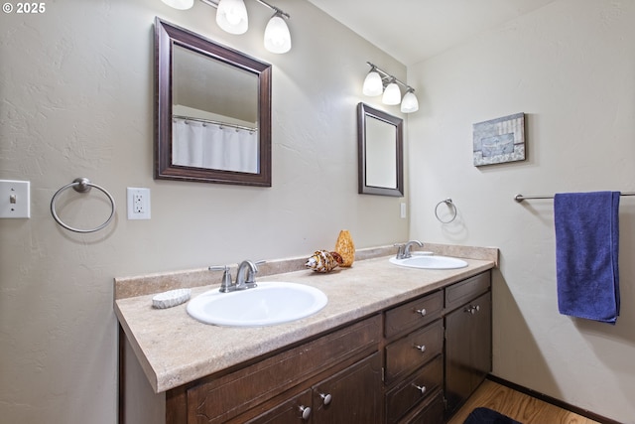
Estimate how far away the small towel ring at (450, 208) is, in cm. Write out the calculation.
Edges: (447, 198), (447, 224)
Actual size ~ 18.1 cm
Size in the image = 224 - 198 = 26 px
Focal length ~ 280 px
Depth = focal length * actual size / size in the image = 280 * 18.1 / 26 = 194.9 cm
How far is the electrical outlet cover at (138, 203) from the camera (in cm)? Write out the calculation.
Edges: (138, 187), (138, 219)
Actual size ~ 11.5 cm
Size in the image = 219 - 187 = 32 px
Depth = focal length * actual size / size in the image = 280 * 11.5 / 32 = 100.6 cm
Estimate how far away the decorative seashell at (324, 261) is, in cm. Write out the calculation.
Edges: (305, 262), (343, 262)
Actual size ~ 18.5 cm
Size in the image = 343 - 305 = 38 px
Depth = focal length * actual size / size in the image = 280 * 18.5 / 38 = 136.3 cm
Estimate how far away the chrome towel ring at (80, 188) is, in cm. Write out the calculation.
Edges: (49, 205), (115, 205)
Actual size ~ 21.1 cm
Size in the image = 115 - 49 = 66 px
Depth = focal length * actual size / size in the image = 280 * 21.1 / 66 = 89.5 cm
